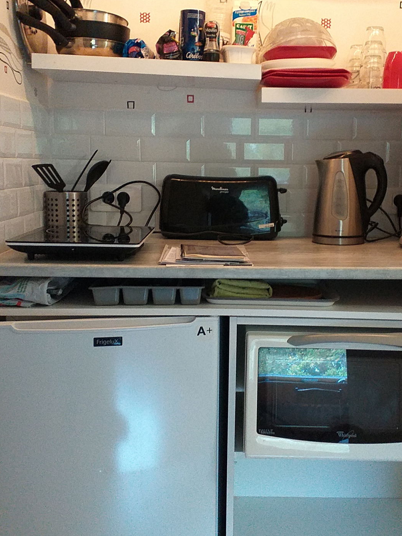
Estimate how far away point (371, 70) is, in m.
1.725
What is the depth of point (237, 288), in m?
1.491
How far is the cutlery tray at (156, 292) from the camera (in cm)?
155.6
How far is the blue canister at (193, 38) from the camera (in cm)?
169.0
